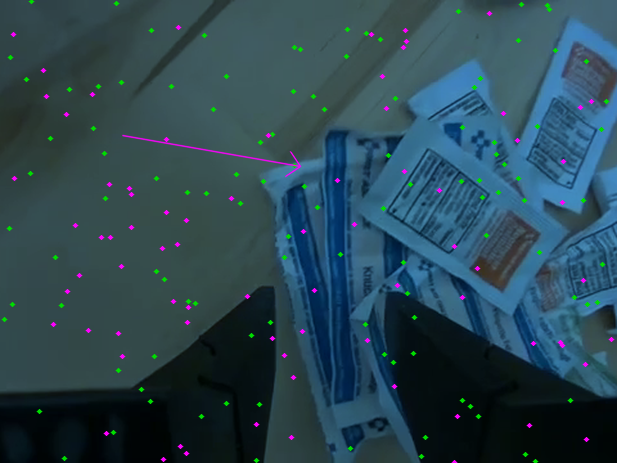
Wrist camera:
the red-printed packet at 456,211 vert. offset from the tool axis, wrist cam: 1.9 centimeters up
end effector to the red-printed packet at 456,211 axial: 2.5 centimeters
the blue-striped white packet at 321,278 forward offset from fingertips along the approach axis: 1.0 centimeters
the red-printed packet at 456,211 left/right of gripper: right
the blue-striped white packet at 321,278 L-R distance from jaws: 0.4 centimeters to the left
